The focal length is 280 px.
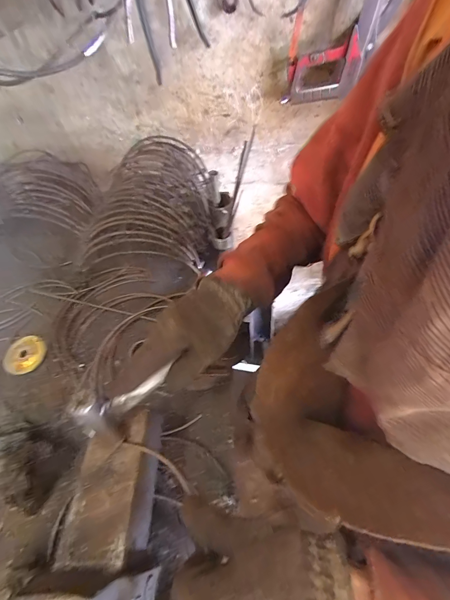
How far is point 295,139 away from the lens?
750 mm

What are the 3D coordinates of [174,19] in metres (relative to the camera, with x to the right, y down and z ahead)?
(-0.093, -0.514, 0.519)

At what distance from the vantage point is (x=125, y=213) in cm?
53.4

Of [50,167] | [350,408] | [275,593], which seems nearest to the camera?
[275,593]

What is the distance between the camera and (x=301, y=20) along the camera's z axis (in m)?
0.52

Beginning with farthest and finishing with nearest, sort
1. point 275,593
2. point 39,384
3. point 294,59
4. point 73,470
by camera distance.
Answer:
point 294,59
point 39,384
point 73,470
point 275,593

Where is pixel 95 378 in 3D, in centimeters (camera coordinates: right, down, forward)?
(-23.2, 14.0, 50.6)

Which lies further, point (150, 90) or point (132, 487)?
point (150, 90)

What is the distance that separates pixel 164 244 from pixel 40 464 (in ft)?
1.29

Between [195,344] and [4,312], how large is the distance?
490 mm

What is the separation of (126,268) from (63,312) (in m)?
0.16

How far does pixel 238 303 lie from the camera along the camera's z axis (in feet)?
1.06

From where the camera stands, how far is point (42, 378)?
49.8 cm

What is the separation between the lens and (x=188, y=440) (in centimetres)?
43.6

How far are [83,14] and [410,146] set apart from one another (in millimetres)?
661

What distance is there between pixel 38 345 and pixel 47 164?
0.46m

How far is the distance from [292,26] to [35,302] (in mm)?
742

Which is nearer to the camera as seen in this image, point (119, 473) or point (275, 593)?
point (275, 593)

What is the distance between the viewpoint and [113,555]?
0.26m

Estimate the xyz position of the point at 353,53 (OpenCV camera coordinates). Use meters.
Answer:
(0.241, -0.460, 0.529)

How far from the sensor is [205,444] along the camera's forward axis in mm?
431

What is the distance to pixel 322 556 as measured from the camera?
0.20 metres

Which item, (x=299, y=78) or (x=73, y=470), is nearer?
(x=73, y=470)
